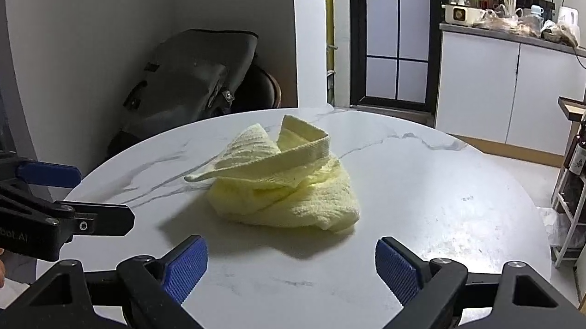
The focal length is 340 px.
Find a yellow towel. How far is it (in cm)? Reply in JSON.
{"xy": [291, 182], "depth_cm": 30.4}
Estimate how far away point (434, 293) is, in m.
0.075
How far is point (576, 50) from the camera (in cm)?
139.7
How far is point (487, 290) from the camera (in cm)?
8.1
